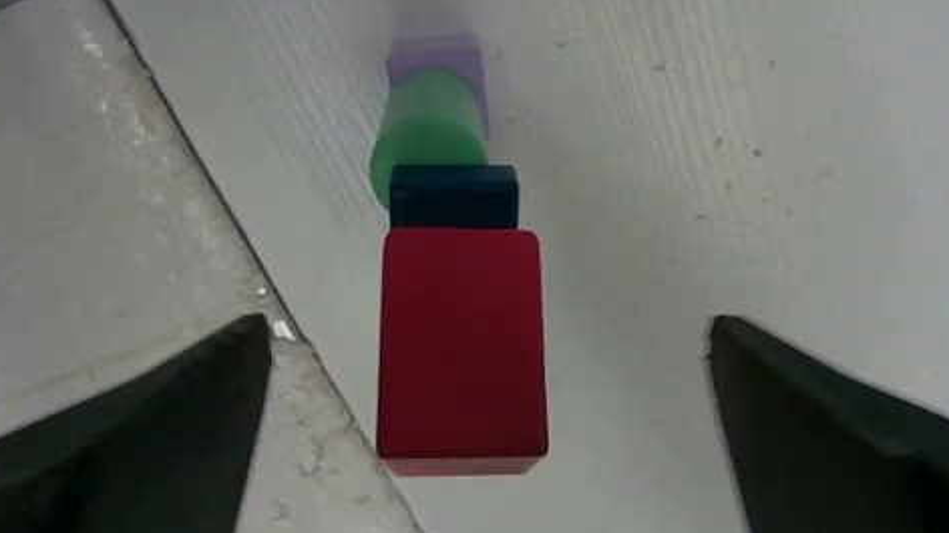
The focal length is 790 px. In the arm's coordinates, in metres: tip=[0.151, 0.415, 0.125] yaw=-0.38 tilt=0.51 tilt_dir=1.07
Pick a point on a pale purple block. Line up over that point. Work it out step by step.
Pale purple block: pixel (455, 53)
Going straight down, the gripper lands at: (495, 298)
Error right in the image ≈ -0.006 m
Error up in the image ≈ 0.030 m
Image right, in the arm's axes = (cos(yaw), sin(yaw)) = (cos(-0.38), sin(-0.38)) = (0.929, -0.371)
Image up, in the arm's axes = (-sin(yaw), cos(yaw)) = (0.371, 0.929)
Move = error right × image right + error up × image up = -0.006 × (0.929, -0.371) + 0.030 × (0.371, 0.929) = (0.006, 0.030) m
Goal = tip + move = (0.151, 0.415) + (0.006, 0.030) = (0.157, 0.445) m
Length of the move = √(0.006² + 0.030²) = 0.031 m
Lined up to begin with (within 0.02 m)? 0.031 ≥ 0.02, so no
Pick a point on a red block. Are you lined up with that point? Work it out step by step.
Red block: pixel (463, 377)
Going straight down, the gripper lands at: (495, 298)
Error right in the image ≈ -0.006 m
Error up in the image ≈ -0.011 m
Image right, in the arm's axes = (cos(yaw), sin(yaw)) = (cos(-0.38), sin(-0.38)) = (0.929, -0.371)
Image up, in the arm's axes = (-sin(yaw), cos(yaw)) = (0.371, 0.929)
Move = error right × image right + error up × image up = -0.006 × (0.929, -0.371) + (-0.011) × (0.371, 0.929) = (-0.010, -0.008) m
Goal = tip + move = (0.151, 0.415) + (-0.010, -0.008) = (0.141, 0.407) m
Length of the move = √((-0.010)² + (-0.008)²) = 0.013 m
Lined up (within 0.02 m)? 0.013 < 0.02, so yes
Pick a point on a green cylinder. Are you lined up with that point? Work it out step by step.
Green cylinder: pixel (433, 125)
Going straight down, the gripper lands at: (495, 298)
Error right in the image ≈ -0.012 m
Error up in the image ≈ 0.023 m
Image right, in the arm's axes = (cos(yaw), sin(yaw)) = (cos(-0.38), sin(-0.38)) = (0.929, -0.371)
Image up, in the arm's axes = (-sin(yaw), cos(yaw)) = (0.371, 0.929)
Move = error right × image right + error up × image up = -0.012 × (0.929, -0.371) + 0.023 × (0.371, 0.929) = (-0.003, 0.026) m
Goal = tip + move = (0.151, 0.415) + (-0.003, 0.026) = (0.148, 0.441) m
Length of the move = √((-0.003)² + 0.026²) = 0.026 m
Lined up (within 0.02 m)? 0.026 ≥ 0.02, so no
